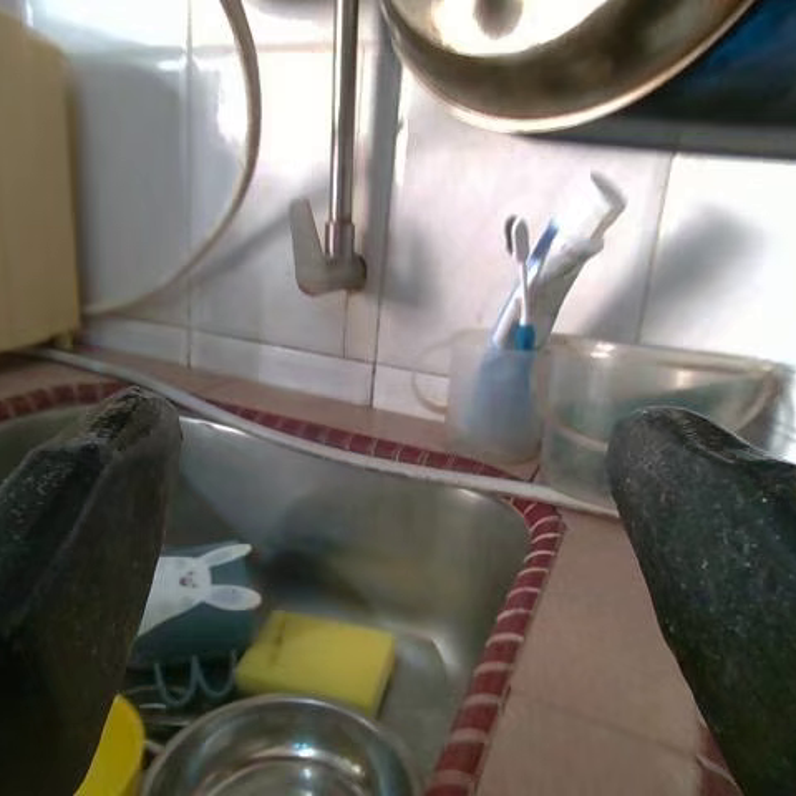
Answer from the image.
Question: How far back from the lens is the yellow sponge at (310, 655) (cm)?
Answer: 45.8 centimeters

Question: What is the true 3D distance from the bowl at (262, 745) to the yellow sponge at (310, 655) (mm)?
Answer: 71 millimeters

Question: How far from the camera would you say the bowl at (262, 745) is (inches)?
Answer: 15.8 inches

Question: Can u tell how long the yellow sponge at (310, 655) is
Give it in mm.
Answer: 99 millimeters

